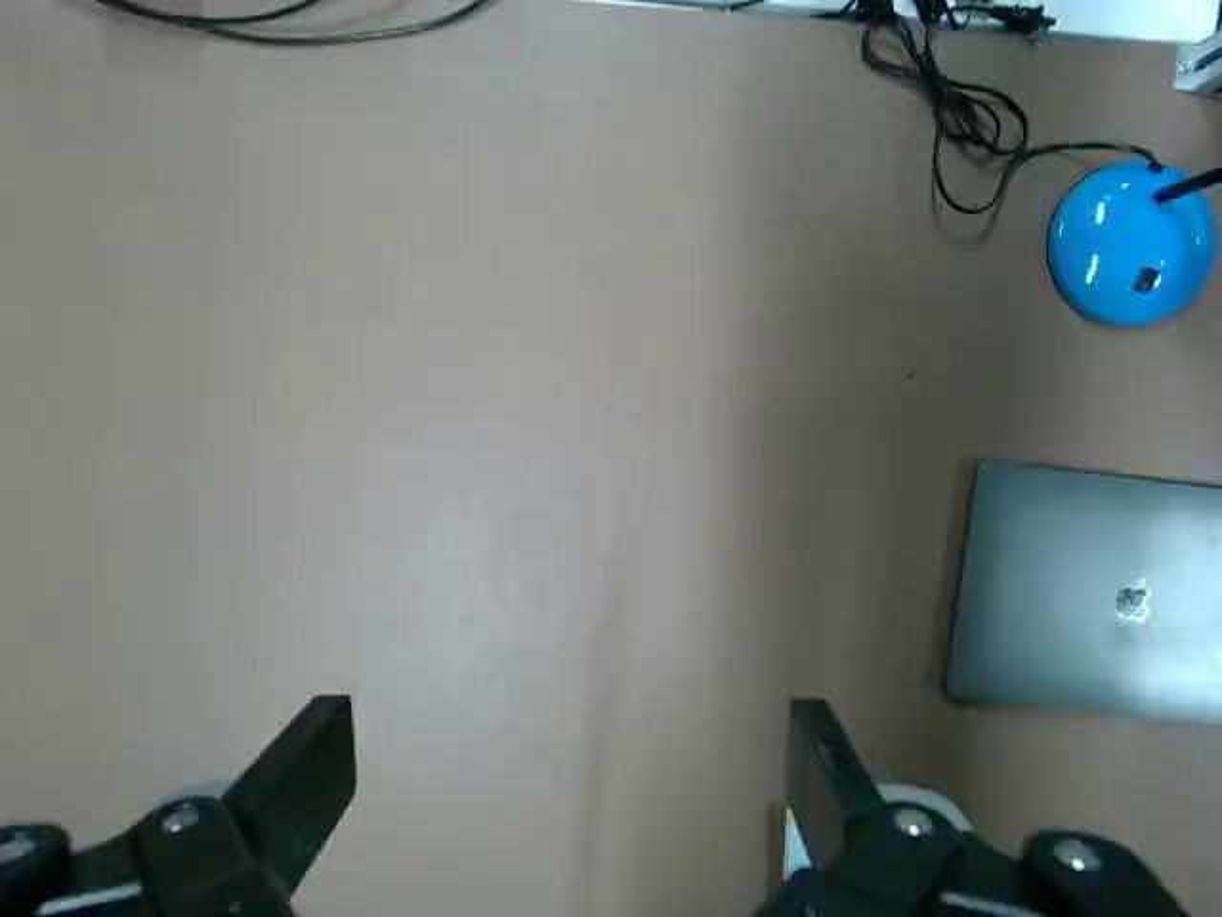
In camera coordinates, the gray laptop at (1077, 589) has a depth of 65 cm.
